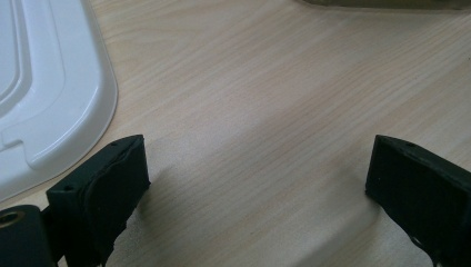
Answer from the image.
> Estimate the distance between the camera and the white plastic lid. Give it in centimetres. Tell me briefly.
Approximately 10.8 cm.
